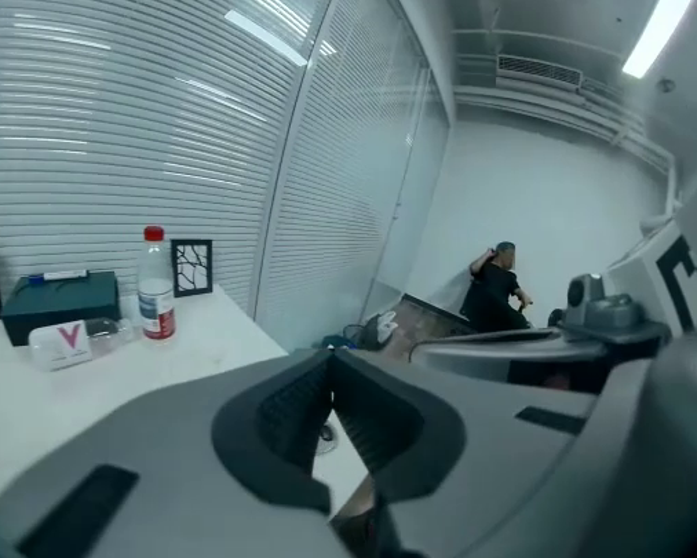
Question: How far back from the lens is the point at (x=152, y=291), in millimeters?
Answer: 248 mm

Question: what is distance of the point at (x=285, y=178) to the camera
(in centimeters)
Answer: 62 cm

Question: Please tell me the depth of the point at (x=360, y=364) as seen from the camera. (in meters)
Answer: 0.10 m

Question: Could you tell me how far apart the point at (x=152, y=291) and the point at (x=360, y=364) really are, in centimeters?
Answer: 35 cm

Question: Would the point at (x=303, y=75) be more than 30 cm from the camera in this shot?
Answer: yes

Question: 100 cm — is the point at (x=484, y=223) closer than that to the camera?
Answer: no

